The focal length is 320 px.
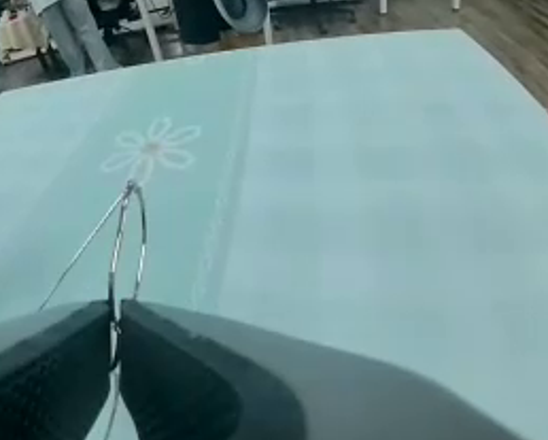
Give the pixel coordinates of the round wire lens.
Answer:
(117, 249)

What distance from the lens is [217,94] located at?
0.52 meters

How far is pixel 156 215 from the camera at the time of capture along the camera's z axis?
1.191 feet

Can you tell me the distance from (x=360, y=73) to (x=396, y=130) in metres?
0.15

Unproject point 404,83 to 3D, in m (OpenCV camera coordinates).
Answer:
(0.214, -0.195, 0.505)

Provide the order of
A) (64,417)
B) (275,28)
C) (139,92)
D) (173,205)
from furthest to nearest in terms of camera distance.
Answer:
1. (275,28)
2. (139,92)
3. (173,205)
4. (64,417)

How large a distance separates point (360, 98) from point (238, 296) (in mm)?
344

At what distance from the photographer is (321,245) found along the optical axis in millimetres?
338

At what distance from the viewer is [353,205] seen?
0.37 metres

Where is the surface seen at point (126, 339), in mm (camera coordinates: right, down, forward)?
(-44, 41, 97)

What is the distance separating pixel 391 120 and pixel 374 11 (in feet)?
8.78

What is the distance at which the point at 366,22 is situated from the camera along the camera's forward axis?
2403 millimetres

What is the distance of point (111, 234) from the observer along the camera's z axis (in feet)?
1.12

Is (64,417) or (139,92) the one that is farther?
(139,92)

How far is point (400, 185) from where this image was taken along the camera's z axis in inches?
15.00

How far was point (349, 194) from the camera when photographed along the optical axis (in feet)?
1.24

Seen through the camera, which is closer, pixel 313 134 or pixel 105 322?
pixel 105 322

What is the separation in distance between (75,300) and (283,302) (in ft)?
0.67
